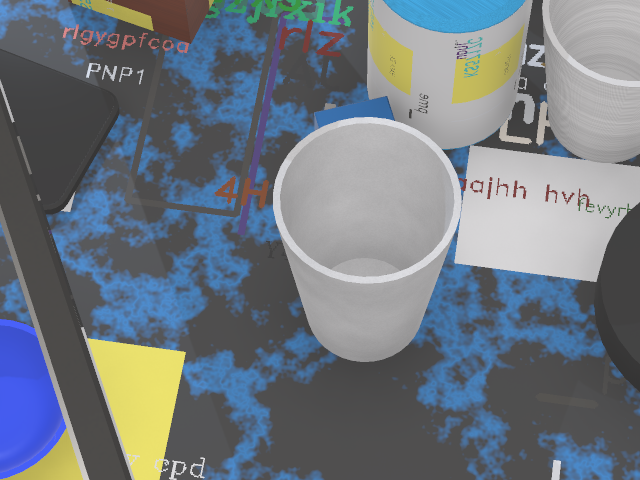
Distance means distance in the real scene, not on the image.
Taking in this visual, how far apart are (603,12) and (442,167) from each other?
0.156 metres

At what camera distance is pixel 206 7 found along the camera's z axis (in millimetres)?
873

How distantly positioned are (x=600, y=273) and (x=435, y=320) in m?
0.079

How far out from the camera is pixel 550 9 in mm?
780

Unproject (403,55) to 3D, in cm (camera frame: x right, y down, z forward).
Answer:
(3.7, -8.3, 77.4)

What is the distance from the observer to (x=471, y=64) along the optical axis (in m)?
0.769

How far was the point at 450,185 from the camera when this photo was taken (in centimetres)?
71.1

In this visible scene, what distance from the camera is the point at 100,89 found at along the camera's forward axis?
849 mm

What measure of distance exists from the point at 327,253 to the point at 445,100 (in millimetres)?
89

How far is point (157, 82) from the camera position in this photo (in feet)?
2.821

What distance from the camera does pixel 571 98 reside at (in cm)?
78.6

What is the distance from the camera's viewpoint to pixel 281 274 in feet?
2.661

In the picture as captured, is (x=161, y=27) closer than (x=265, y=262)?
No

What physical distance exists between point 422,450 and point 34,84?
0.265m

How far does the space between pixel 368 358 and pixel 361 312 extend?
2.63 inches

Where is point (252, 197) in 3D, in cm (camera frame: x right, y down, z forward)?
(-3.2, -2.0, 83.0)

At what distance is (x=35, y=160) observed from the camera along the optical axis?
0.831 m

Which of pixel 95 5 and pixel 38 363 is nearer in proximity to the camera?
pixel 38 363

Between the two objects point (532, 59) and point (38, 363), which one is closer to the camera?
point (38, 363)

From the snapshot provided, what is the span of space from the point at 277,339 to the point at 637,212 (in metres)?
0.176

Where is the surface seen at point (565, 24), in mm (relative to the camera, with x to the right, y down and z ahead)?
(116, -102, 813)
